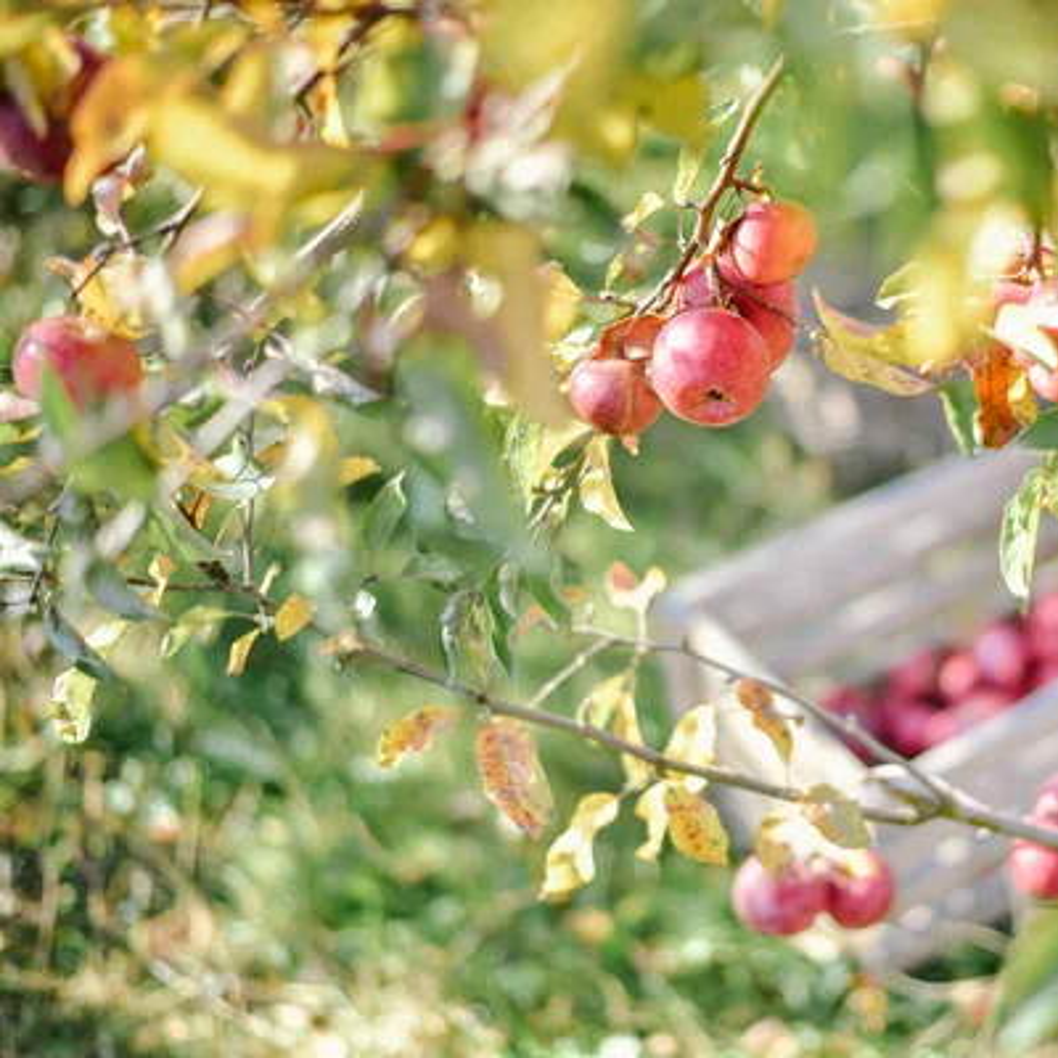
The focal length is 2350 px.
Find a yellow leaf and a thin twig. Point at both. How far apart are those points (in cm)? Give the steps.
Yellow leaf: at (514, 773), depth ≈ 127.7 cm
Thin twig: at (718, 186), depth ≈ 112.0 cm
Difference in the image plane ≈ 31.8 cm
Depth difference = 127.7 - 112.0 = 15.7 cm
Total distance = sqrt(difference in the image plane^2 + depth difference^2) = sqrt(31.8^2 + 15.7^2) = 35.5 cm
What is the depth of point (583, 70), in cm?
81.4
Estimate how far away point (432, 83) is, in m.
0.88
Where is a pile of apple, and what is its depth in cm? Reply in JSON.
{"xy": [993, 665], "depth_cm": 224.7}
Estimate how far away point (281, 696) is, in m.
2.31
